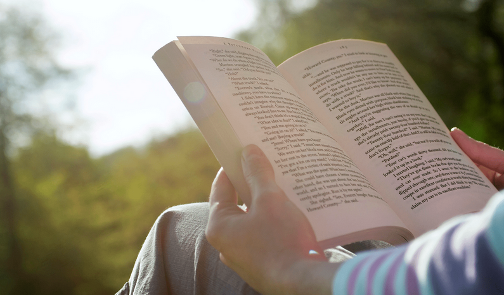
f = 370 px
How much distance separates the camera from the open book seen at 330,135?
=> 28.1 cm
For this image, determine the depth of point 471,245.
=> 12.0 cm
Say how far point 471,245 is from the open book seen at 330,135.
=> 16.6 cm
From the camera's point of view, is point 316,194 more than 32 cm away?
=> no
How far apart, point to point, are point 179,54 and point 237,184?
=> 9.6 cm
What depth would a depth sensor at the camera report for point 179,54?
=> 24.8 cm
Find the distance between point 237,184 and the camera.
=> 22.5 cm
